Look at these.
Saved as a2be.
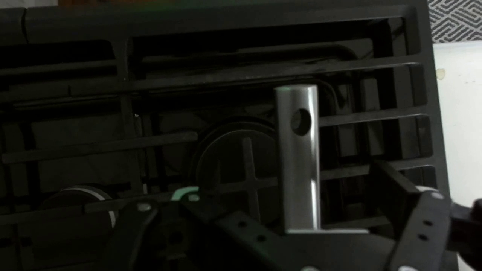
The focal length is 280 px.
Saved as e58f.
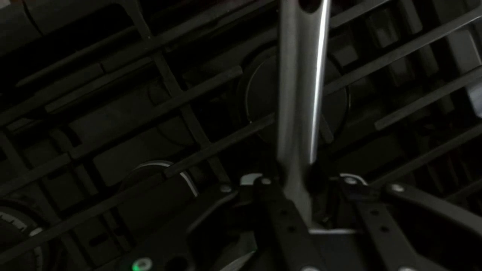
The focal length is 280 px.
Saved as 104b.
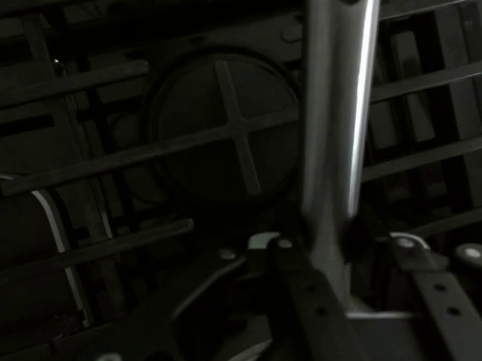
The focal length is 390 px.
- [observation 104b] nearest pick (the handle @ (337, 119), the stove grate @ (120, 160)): The handle
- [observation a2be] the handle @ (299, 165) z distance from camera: 15.4 centimetres
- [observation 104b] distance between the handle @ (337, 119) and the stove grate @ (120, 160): 14.9 centimetres
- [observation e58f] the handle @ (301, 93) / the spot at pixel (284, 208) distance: 6.6 centimetres
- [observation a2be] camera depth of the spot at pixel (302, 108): 14.5 centimetres
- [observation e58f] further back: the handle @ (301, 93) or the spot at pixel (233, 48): The spot at pixel (233, 48)
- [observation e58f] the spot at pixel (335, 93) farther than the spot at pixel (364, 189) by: 16.3 centimetres
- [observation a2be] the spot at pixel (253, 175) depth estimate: 25.4 centimetres
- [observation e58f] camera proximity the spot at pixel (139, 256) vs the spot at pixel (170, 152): The spot at pixel (139, 256)
